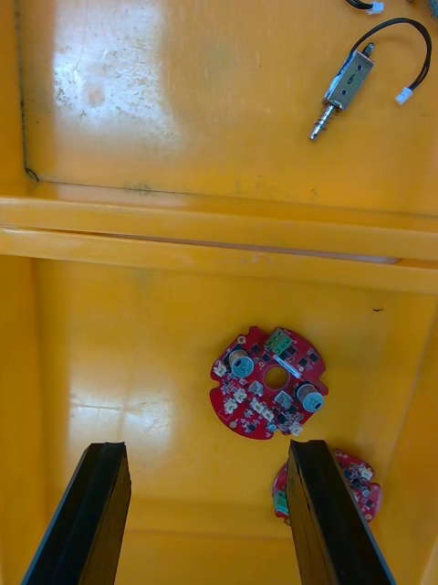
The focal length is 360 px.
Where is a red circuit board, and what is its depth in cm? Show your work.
Location: (250, 407)
Opposite edges: (231, 429), (304, 338)
Apparent span = √((304 - 231)² + (429 - 338)²) = 117 px
Actual span ≈ 9.0 cm
Depth = focal length × actual span / apparent span = 360 × 9.0 / 117 = 27.7 cm
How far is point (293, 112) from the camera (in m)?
0.23
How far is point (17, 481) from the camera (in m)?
0.27
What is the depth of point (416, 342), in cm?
27.8
